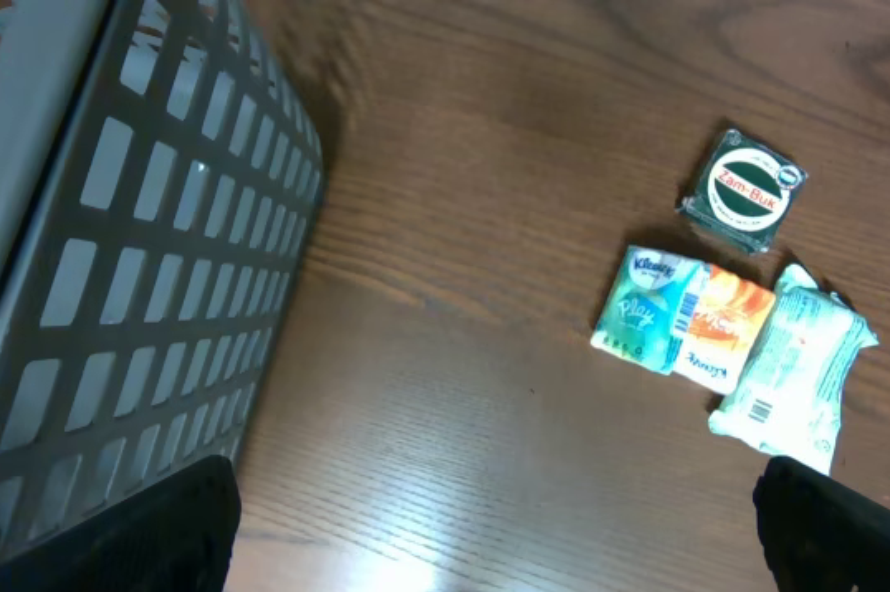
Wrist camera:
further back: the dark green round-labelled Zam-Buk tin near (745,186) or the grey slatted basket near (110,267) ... dark green round-labelled Zam-Buk tin
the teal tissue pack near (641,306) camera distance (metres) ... 0.34
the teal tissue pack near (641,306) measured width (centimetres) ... 5
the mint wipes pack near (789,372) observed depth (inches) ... 14
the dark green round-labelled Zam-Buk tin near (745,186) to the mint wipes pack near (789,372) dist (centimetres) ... 13
